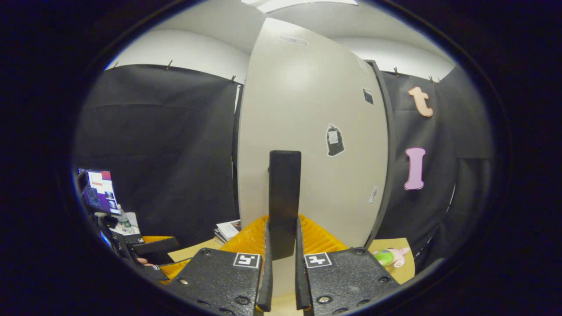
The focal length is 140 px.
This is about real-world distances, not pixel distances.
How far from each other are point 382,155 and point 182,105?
3.435 feet

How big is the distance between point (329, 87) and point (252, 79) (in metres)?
0.114

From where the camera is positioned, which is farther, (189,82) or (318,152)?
(189,82)

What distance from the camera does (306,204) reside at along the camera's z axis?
0.546 ft

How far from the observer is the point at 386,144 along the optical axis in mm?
261

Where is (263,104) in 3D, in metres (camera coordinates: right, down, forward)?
(-0.020, -0.069, 0.137)

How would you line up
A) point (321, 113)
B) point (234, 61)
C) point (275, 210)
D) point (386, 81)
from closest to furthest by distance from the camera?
point (275, 210) < point (321, 113) < point (386, 81) < point (234, 61)

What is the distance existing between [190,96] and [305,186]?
99.9cm

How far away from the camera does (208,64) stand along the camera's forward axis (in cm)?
94.4

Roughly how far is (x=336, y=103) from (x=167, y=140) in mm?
917

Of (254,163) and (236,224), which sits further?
(236,224)

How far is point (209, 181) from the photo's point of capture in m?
0.871

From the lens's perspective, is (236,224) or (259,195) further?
(236,224)

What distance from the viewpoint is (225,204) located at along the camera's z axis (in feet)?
3.198

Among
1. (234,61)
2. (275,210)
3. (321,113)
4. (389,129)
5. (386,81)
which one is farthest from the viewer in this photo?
(234,61)

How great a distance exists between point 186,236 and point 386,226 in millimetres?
1425

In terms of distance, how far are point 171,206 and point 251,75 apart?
1.028 metres

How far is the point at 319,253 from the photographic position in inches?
2.54

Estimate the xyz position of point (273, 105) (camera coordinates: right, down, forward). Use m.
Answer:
(-0.010, -0.069, 0.142)

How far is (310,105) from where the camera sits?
162 millimetres

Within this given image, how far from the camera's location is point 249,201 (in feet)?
0.441

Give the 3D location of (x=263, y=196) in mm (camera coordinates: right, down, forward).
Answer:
(-20, 42, 142)

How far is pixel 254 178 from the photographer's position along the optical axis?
0.137m
